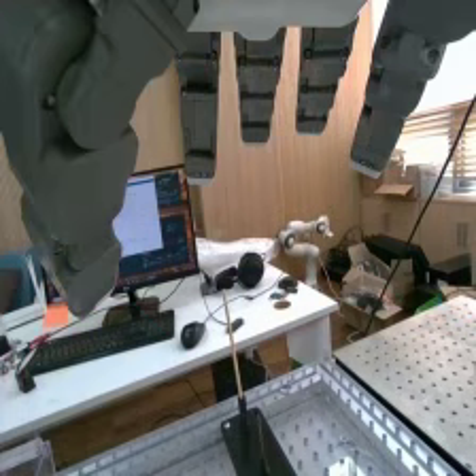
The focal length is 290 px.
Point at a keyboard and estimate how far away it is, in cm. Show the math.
Pixel: (60, 353)
Endpoints: (31, 360), (173, 325)
Apparent size = √((173 − 31)² + (360 − 325)²) = 146 px
Physical size ≈ 43.0 cm
Depth = focal length × physical size ÷ apparent size = 290 × 43.0 ÷ 146 = 85.4 cm
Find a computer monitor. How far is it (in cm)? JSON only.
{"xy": [154, 226], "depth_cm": 107.8}
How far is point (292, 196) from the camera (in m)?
2.955
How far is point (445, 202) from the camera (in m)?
2.501
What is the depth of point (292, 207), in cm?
296.5
